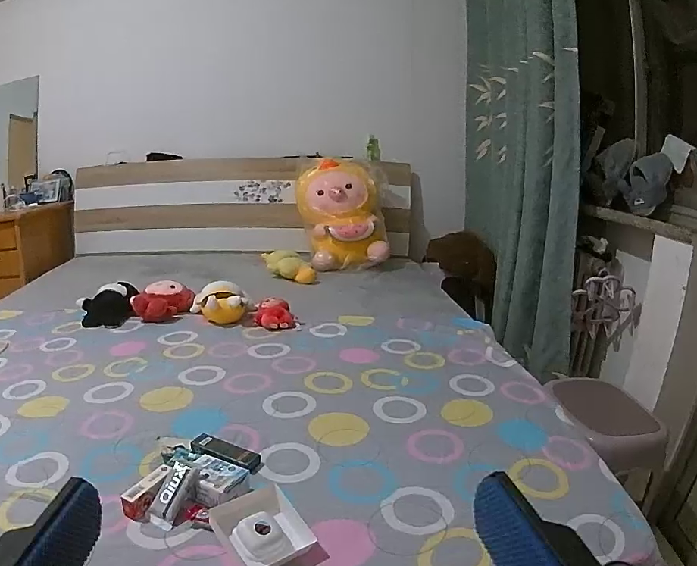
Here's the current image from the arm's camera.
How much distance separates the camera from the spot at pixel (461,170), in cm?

Depth: 239.9 cm.

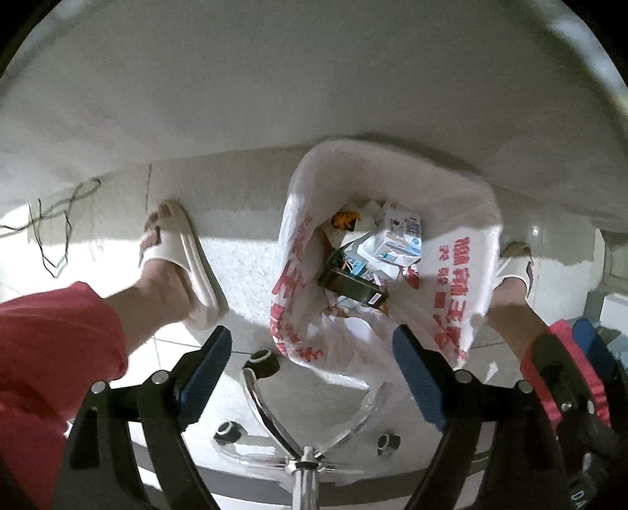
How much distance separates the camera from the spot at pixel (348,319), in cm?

Depth: 27.6 cm.

